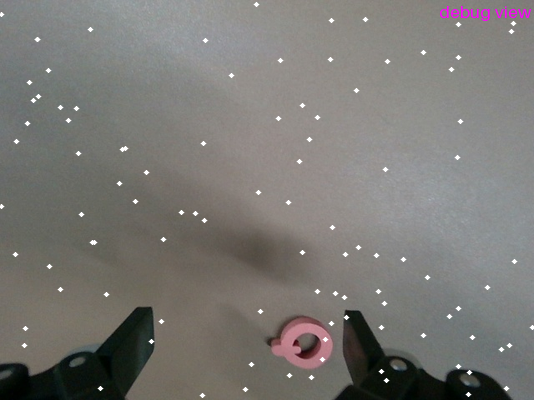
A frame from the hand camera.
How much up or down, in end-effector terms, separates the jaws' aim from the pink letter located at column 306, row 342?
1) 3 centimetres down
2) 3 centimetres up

1) 3 centimetres down

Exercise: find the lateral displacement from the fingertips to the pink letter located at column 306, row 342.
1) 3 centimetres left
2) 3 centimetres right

2) 3 centimetres right

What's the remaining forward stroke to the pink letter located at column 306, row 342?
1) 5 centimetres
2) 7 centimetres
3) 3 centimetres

1) 5 centimetres

